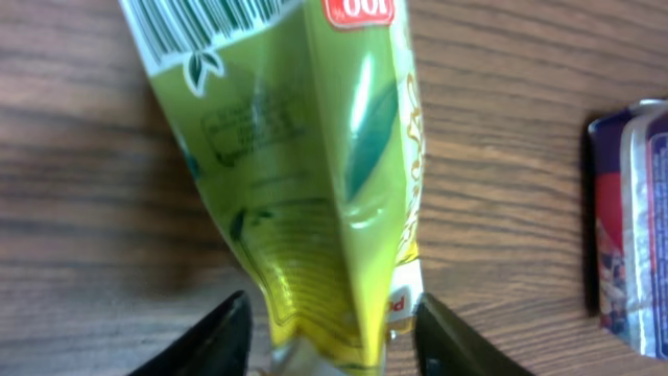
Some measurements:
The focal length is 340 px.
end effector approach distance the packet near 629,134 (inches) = 3.2
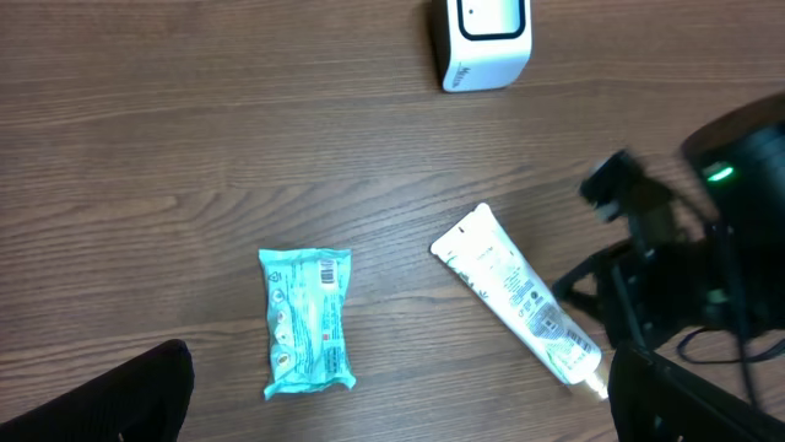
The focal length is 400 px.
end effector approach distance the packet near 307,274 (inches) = 9.3
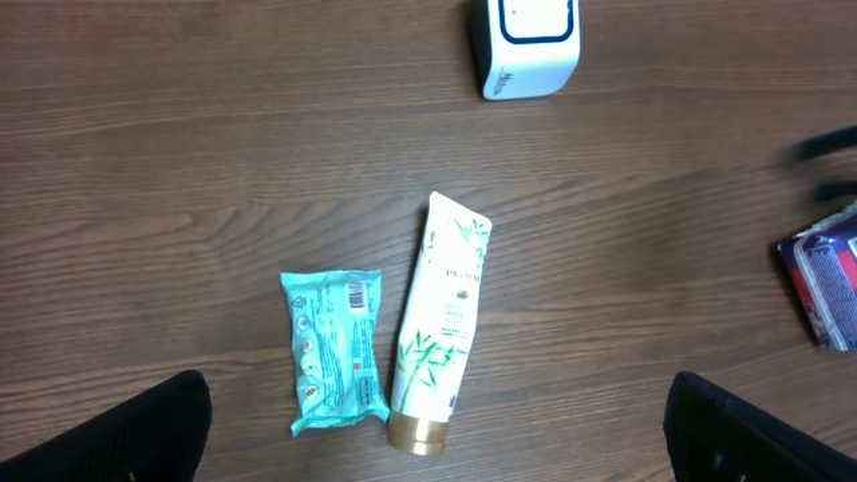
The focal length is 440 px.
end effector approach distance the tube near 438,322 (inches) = 8.9
